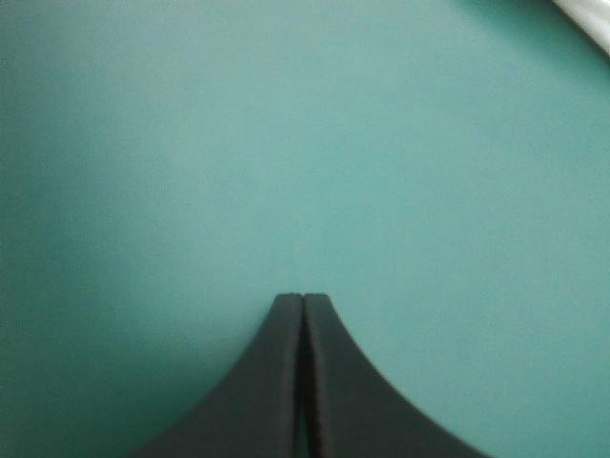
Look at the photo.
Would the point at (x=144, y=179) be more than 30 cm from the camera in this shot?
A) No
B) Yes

A

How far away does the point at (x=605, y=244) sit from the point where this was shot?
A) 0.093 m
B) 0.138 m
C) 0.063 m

B

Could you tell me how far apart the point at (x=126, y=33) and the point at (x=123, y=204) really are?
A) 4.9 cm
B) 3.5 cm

A

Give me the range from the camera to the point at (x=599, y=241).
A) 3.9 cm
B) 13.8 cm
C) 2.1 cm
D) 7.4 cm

B

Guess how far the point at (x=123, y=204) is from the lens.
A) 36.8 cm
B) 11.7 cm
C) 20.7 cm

B

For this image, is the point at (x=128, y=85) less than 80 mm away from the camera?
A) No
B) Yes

A

